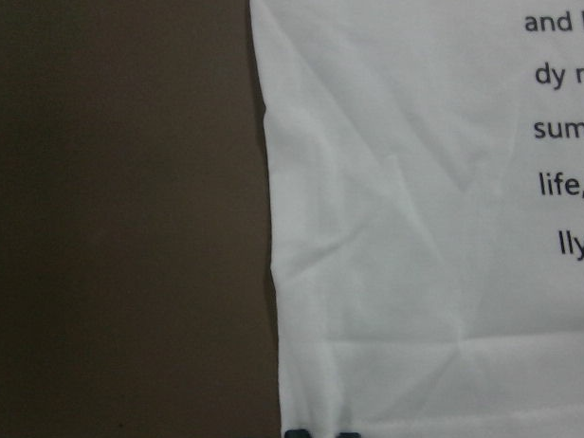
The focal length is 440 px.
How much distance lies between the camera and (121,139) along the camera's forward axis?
0.164m

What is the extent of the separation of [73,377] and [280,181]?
0.099 meters

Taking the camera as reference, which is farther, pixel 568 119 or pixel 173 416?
pixel 568 119

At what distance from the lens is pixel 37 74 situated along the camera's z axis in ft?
0.544

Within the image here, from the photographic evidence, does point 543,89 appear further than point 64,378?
Yes

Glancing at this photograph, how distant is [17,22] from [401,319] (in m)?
0.183

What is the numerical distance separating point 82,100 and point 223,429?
0.130 meters

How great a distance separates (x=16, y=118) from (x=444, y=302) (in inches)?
6.73

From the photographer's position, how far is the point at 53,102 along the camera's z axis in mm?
165

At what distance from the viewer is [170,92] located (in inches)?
6.58

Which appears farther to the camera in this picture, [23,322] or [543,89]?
[543,89]

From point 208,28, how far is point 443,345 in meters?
0.148

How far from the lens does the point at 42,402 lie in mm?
150

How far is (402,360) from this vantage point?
15.6 centimetres

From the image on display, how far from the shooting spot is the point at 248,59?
0.559 ft

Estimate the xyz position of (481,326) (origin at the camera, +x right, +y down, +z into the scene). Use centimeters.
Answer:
(6.9, 3.9, 15.9)

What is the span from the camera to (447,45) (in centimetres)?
17.4

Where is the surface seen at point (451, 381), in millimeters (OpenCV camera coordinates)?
(57, 58, 156)

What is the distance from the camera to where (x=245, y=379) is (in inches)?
6.06

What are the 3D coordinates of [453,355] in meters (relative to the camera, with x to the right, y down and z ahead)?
(0.058, 0.049, 0.157)

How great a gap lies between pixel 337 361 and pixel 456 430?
0.048m
